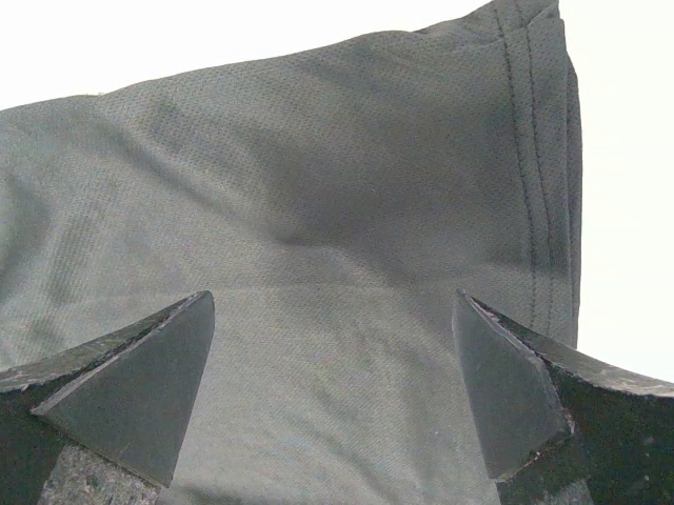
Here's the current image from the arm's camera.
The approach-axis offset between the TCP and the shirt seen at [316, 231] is 34 millimeters.
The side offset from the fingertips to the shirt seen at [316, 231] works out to 7 millimeters to the left.
